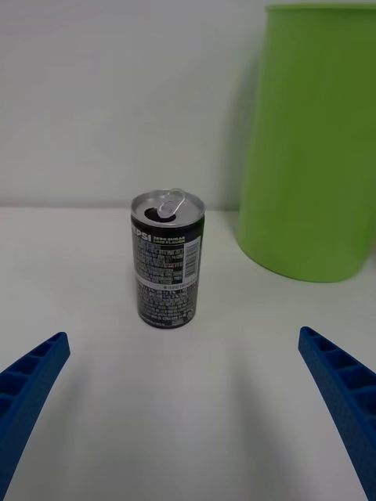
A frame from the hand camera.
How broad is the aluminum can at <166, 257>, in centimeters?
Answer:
Roughly 5.0 cm.
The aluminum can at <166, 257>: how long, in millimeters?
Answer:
Maybe 113 mm.
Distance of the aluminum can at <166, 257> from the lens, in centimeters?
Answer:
Its depth is about 21.1 cm.
